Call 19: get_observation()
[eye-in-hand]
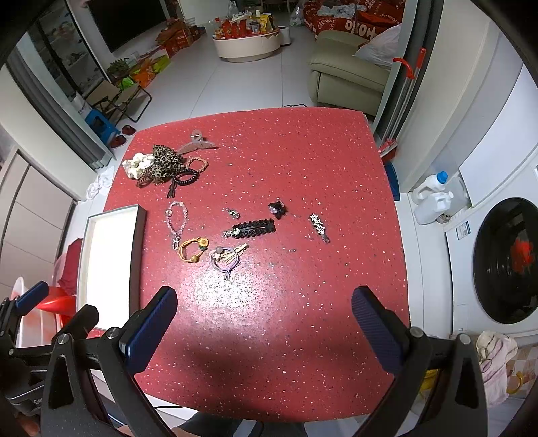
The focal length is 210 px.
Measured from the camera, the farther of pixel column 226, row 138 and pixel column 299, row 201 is pixel column 226, row 138.
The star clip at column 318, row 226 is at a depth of 14.9 inches.
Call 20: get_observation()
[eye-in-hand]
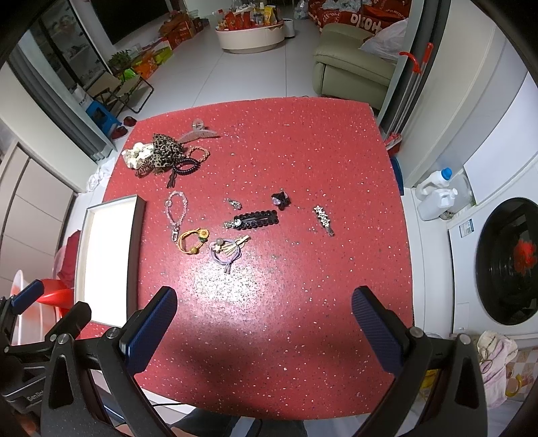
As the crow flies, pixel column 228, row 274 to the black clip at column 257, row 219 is 4.4 inches.
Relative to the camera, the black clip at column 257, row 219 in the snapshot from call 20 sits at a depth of 15.0 inches.
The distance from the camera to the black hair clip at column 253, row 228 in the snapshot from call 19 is 15.5 inches.
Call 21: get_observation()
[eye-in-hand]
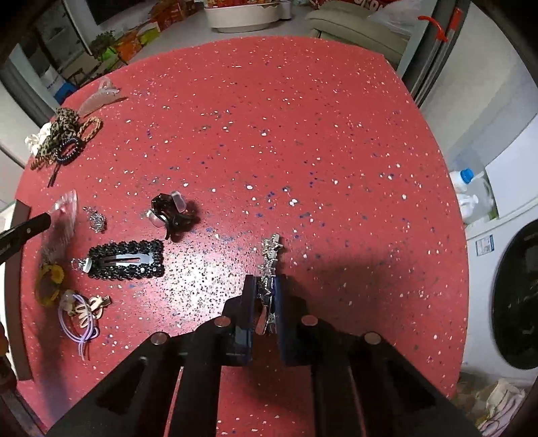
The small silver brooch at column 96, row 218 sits 5.8 inches from the camera.
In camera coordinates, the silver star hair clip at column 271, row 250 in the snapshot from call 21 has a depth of 5.2 inches.
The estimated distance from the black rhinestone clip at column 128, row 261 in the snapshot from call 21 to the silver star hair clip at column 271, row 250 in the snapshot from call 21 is 4.3 inches.
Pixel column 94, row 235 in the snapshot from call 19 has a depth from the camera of 17.2 inches.
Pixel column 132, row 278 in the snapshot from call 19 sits 14.2 inches from the camera.
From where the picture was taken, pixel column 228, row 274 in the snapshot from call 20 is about 14.0 inches away.
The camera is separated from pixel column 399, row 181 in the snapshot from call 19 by 38.8 inches.
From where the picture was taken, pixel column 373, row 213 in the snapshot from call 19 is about 15.2 inches away.
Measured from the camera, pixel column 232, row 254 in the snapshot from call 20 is 14.5 inches away.
